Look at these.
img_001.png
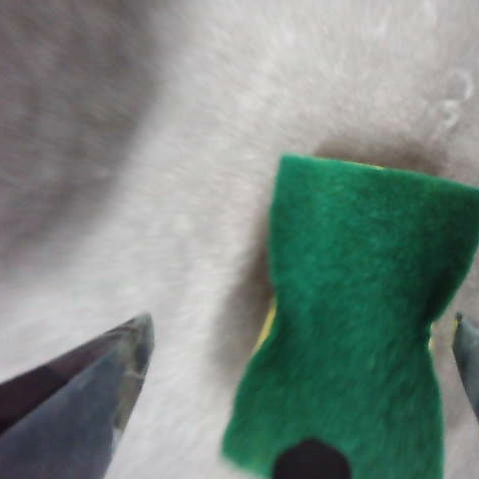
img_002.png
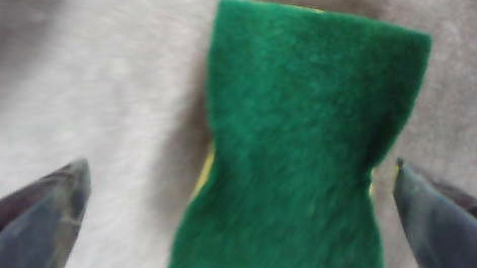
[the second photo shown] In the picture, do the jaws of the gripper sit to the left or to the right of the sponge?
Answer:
left
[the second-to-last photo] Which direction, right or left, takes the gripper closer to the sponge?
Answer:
right
